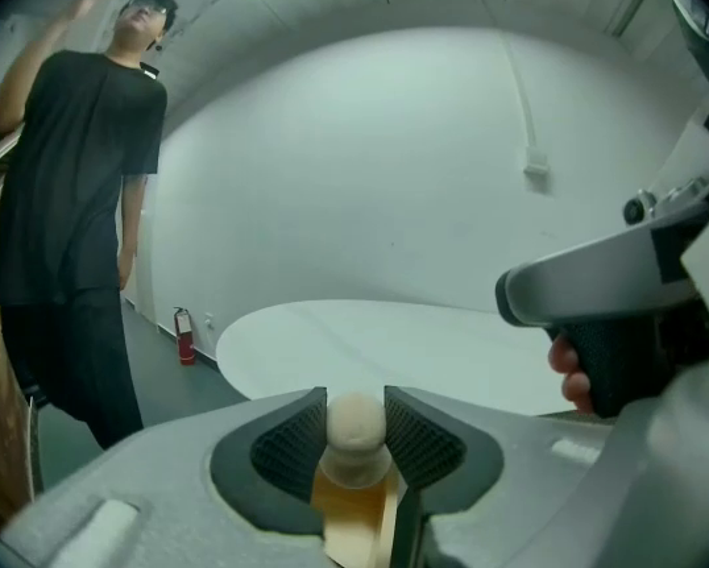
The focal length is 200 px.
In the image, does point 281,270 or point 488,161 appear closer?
point 488,161

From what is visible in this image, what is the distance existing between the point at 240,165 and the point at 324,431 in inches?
52.17

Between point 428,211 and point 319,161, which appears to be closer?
point 428,211

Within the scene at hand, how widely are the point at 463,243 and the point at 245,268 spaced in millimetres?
1034

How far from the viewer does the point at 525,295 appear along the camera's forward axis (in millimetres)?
62

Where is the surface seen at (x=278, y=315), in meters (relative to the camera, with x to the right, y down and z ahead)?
(-0.193, 0.080, 0.487)

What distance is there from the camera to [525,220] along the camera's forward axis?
549mm

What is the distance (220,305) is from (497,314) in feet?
4.735

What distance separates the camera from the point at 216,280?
3.643 ft

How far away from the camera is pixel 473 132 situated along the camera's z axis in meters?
0.573

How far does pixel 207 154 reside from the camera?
3.575 ft

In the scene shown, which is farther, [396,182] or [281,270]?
[281,270]

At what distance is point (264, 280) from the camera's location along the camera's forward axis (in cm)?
96.3

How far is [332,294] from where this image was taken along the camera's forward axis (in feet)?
2.731

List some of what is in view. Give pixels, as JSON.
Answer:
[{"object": "round cream cap", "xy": [351, 477]}]

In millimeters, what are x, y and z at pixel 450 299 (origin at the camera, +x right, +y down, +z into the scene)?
(344, 56, 671)

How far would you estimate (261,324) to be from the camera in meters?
0.420

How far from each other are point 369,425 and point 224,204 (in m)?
1.340
